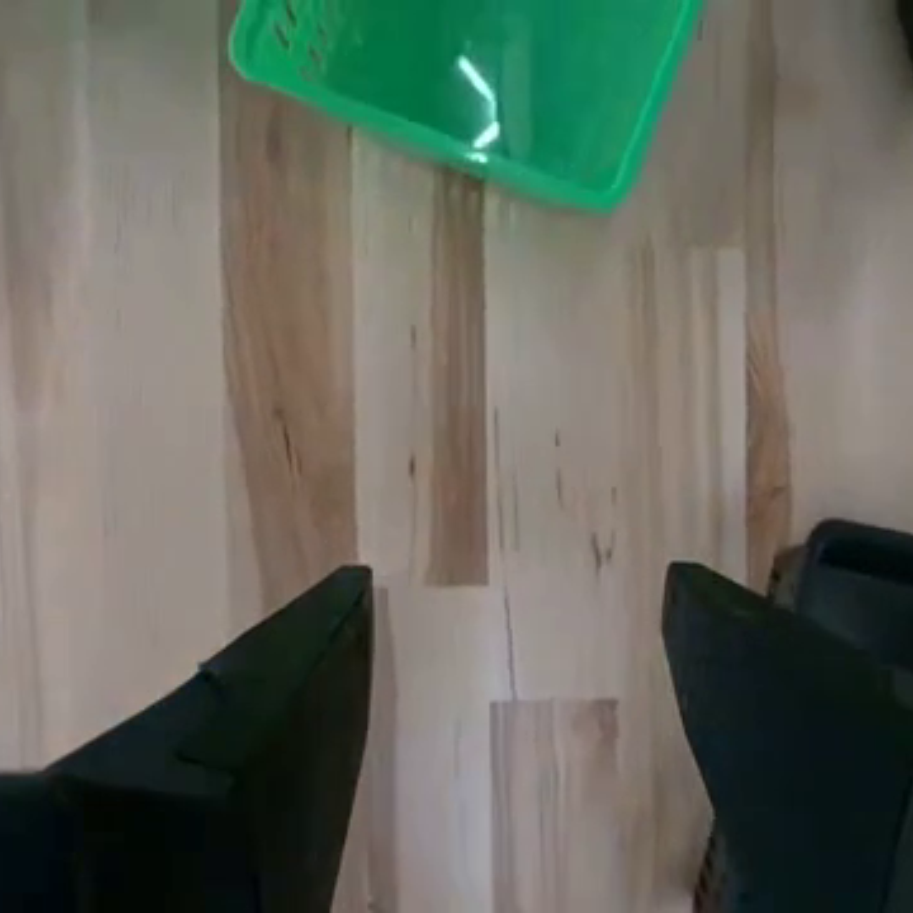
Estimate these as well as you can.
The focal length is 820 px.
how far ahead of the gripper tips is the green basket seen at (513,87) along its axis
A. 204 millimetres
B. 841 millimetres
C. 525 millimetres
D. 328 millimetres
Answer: A
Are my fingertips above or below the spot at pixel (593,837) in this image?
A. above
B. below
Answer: A
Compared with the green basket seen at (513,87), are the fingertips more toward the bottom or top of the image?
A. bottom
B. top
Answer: A
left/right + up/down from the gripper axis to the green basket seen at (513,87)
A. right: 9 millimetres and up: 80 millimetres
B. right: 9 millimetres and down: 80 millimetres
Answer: A
